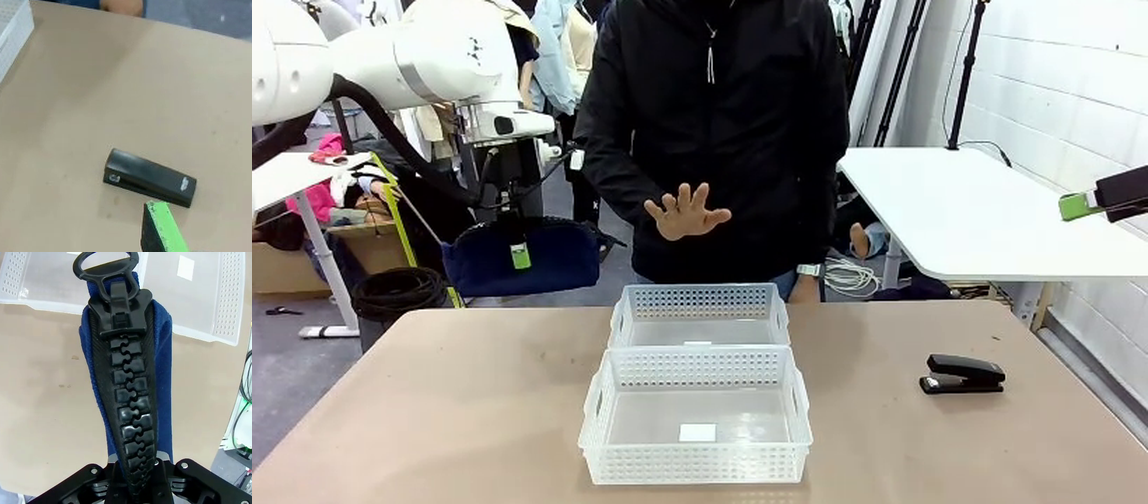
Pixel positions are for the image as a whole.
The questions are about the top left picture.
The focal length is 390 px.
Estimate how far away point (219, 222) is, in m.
0.453
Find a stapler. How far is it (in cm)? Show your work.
Pixel: (148, 177)
Edges: (105, 164), (193, 193)
Size in pixels = sqrt((193 - 105)^2 + (193 - 164)^2) = 93 px
True size: about 11.3 cm
Distance from the camera = focal length * true size / size in pixels = 390 * 11.3 / 93 = 47.4 cm
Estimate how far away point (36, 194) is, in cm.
51.9
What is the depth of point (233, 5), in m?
1.757
